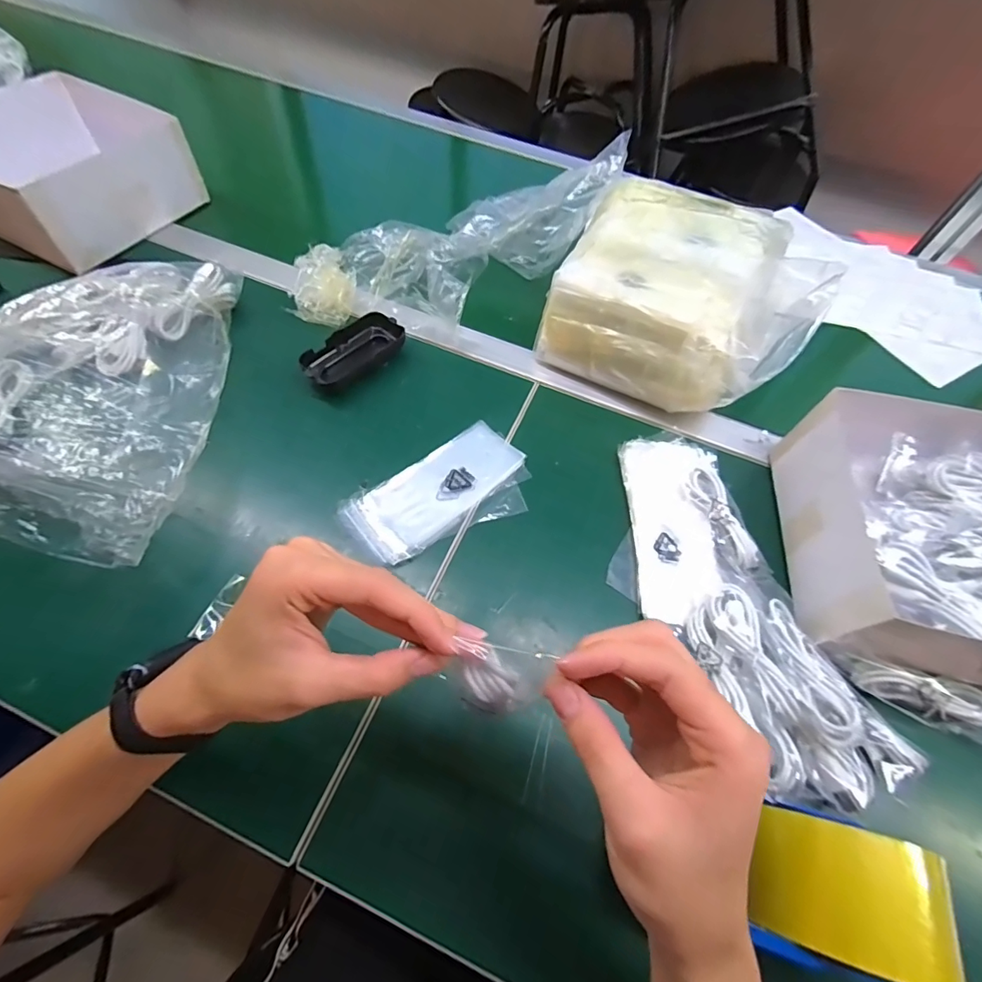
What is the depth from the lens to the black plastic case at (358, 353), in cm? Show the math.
Edges: (311, 383), (401, 325)
True size across the view ≈ 11.0 cm
Size in the image = sqrt((401 - 311)^2 + (383 - 325)^2) = 107 px
Focal length ≈ 470 px
Depth = focal length * true size / size in the image = 470 * 11.0 / 107 = 48.3 cm
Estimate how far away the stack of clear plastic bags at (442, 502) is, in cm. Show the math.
Edges: (360, 543), (516, 448)
True size across the view ≈ 16.5 cm
Size in the image = sqrt((516 - 360)^2 + (543 - 448)^2) = 183 px
Depth = focal length * true size / size in the image = 470 * 16.5 / 183 = 42.4 cm
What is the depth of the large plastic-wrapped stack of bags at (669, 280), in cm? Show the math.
Edges: (569, 252), (804, 346)
True size across the view ≈ 26.6 cm
Size in the image = sqrt((804 - 569)^2 + (346 - 252)^2) = 253 px
Depth = focal length * true size / size in the image = 470 * 26.6 / 253 = 49.4 cm
